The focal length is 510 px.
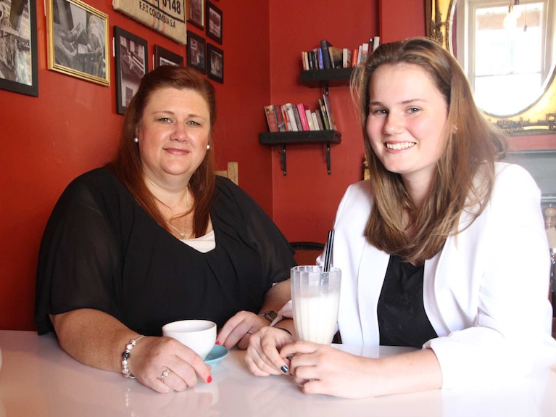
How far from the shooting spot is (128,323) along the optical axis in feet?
5.09

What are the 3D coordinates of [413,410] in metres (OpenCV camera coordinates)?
(0.23, 0.34, 0.87)

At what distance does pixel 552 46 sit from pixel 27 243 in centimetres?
417

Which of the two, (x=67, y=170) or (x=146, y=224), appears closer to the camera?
(x=146, y=224)

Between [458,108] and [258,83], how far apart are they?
3.33 metres

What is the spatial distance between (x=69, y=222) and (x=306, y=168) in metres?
3.51

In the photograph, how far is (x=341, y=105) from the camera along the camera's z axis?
472 centimetres

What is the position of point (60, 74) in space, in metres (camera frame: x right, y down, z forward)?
(-0.89, -0.55, 2.07)

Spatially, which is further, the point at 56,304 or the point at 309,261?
the point at 309,261

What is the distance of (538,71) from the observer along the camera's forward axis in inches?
166

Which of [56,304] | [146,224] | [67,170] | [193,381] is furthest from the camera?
[67,170]

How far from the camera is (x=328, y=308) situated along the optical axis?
1087 mm

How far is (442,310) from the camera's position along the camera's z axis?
1.29 m

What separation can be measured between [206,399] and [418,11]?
4.16 m

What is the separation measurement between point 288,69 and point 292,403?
13.9ft

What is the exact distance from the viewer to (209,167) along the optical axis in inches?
76.5

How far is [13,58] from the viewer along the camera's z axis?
5.96ft

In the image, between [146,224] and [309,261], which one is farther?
[309,261]

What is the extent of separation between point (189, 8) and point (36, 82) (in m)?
1.51

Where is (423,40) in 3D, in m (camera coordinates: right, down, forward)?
(0.40, -0.45, 1.39)

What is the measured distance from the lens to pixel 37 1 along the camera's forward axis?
6.31 ft

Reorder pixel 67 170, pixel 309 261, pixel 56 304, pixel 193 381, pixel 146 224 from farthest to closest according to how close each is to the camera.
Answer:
pixel 309 261, pixel 67 170, pixel 146 224, pixel 56 304, pixel 193 381

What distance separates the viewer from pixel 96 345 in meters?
1.14
